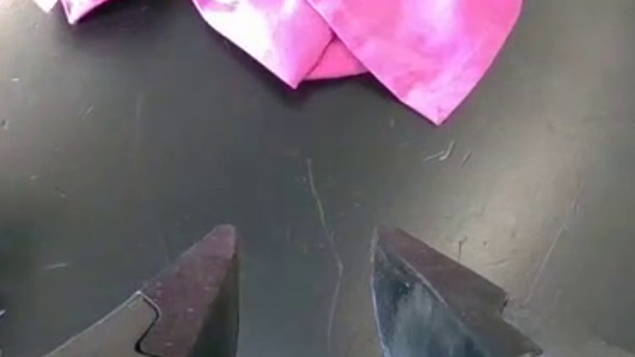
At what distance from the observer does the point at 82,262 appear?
0.924ft

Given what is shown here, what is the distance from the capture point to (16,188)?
294 millimetres

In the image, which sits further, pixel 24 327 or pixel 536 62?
pixel 536 62

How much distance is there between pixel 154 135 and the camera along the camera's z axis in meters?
0.30

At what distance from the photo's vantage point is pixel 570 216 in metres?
0.28

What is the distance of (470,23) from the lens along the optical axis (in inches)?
11.97

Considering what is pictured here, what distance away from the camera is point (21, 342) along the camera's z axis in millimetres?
270

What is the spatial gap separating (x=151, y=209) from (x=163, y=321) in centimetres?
23.5

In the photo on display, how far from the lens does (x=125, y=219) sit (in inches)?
11.33

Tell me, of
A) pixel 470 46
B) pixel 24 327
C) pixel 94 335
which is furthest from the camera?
pixel 470 46

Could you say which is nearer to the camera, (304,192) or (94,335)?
(94,335)

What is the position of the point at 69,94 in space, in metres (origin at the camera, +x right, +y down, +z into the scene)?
(-0.147, -0.049, 0.311)

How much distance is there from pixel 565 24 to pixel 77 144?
28.1 cm

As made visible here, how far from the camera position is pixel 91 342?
2.36 inches

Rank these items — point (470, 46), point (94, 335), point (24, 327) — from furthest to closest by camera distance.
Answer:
point (470, 46), point (24, 327), point (94, 335)

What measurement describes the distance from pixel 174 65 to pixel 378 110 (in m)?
0.12

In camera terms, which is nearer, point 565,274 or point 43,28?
point 565,274

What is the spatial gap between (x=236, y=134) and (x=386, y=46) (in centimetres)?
9.4

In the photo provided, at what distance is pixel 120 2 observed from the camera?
329 mm

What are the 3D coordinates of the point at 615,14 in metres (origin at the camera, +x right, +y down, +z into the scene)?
(0.163, -0.091, 0.318)

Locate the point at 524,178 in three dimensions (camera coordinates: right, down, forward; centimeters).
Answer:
(10.3, 0.0, 29.0)

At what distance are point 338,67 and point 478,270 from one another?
126 millimetres

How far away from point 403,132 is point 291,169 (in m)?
0.06
